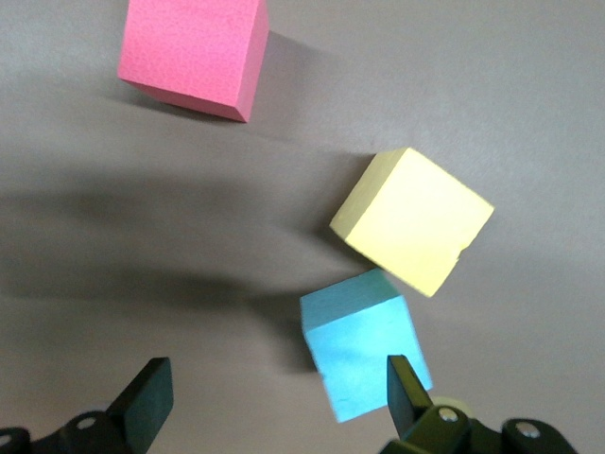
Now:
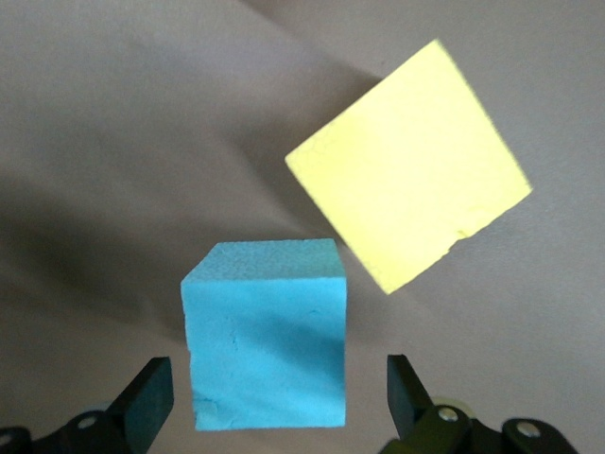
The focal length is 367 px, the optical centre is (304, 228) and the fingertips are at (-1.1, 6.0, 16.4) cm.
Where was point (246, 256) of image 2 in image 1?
[329, 301]
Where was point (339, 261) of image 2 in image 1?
[391, 285]
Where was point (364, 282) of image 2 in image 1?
[411, 294]
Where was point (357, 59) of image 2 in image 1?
[353, 147]
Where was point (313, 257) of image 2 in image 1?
[373, 287]
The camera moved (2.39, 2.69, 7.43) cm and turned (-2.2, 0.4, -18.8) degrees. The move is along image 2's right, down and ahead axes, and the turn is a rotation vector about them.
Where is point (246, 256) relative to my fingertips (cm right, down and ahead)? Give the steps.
Same point in image 1: (329, 301)
Lens distortion: small
With the camera's turn undone = (329, 301) rotated by (2.2, -0.4, 18.8) degrees = (304, 290)
Disparity in x = 304 − 246 = 58 px
Pixels from centre = 304 − 304 = 0 px
Depth = (focal length × move right − pixels from centre × move ahead) / disparity = (367 × 2.39 − 0 × 7.43) / 58 = (877.13 − 0) / 58 = 877.13 / 58 = 15.1 cm
Right of the camera = (x − centre x) × depth / focal length = (246 − 304) × 15.1 / 367 = -2.4 cm
Down from the camera = (y − centre y) × depth / focal length = (256 − 228) × 15.1 / 367 = 1.2 cm
Offset = (right, down, depth) − fingertips = (-2.4, 1.2, 15.1) − (-1.1, 6.0, 16.4) = (-1.3, -4.8, -1.3) cm
Between the fingers? no
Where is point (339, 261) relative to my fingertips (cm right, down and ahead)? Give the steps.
Same point in image 1: (391, 285)
Lens distortion: small
With the camera's turn undone = (391, 285) rotated by (2.2, -0.4, 18.8) degrees = (367, 295)
Disparity in y = 295 − 261 = 34 px
Pixels from centre = 295 − 228 = 67 px
Depth = (focal length × move down − pixels from centre × move ahead) / disparity = (367 × 2.69 − 67 × 7.43) / 34 = (987.23 − 497.81) / 34 = 489.42 / 34 = 14.4 cm
Right of the camera = (x − centre x) × depth / focal length = (339 − 304) × 14.4 / 367 = 1.4 cm
Down from the camera = (y − centre y) × depth / focal length = (261 − 228) × 14.4 / 367 = 1.3 cm
Offset = (right, down, depth) − fingertips = (1.4, 1.3, 14.4) − (-1.1, 6.0, 16.4) = (2.5, -4.7, -2.0) cm
Between the fingers? no
